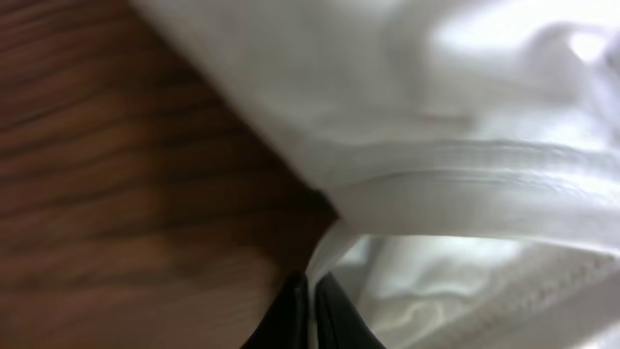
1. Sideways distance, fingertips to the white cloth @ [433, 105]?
Best guess: 4.1 centimeters right.
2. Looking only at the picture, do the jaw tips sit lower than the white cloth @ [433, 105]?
Yes.
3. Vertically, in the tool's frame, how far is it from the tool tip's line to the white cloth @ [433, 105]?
Nudge it 4.7 centimeters up.
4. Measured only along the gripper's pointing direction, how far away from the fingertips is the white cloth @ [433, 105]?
3.3 centimeters along the approach axis.
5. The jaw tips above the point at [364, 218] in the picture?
No.
